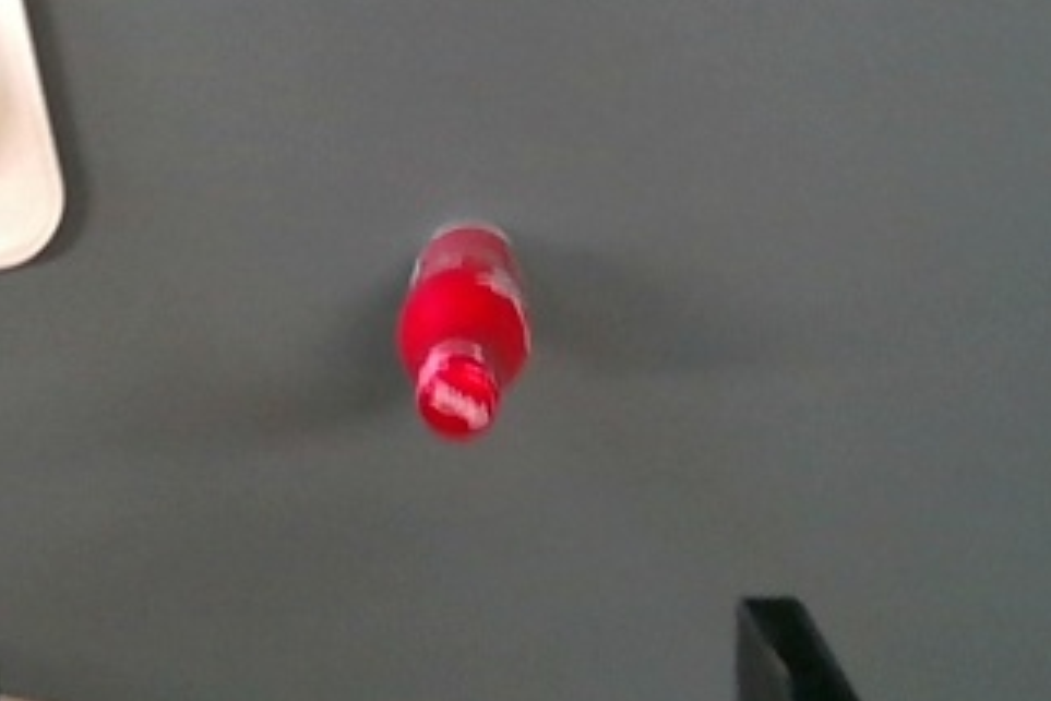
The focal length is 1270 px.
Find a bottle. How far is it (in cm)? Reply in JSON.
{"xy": [463, 316], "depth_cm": 46.4}
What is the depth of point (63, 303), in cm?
59.5
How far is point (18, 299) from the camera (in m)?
0.595
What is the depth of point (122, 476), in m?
0.607
